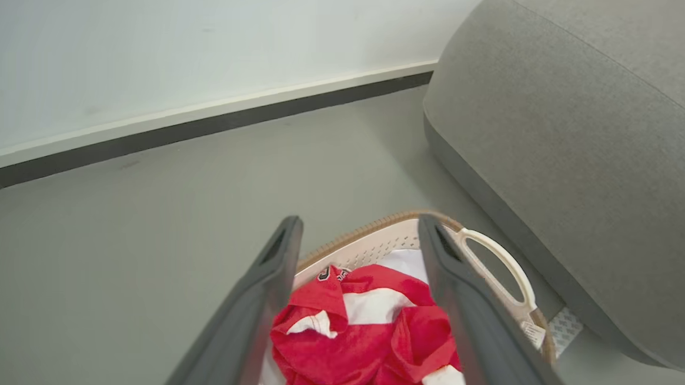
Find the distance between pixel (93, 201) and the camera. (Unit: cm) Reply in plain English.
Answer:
Maybe 48 cm.
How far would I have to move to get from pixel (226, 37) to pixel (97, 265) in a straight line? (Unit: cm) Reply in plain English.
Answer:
I get 41 cm.
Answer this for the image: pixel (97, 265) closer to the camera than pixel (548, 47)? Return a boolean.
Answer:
false
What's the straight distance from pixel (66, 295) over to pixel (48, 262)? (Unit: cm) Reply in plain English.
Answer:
My estimate is 7 cm.
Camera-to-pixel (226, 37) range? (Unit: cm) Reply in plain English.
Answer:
Around 48 cm.
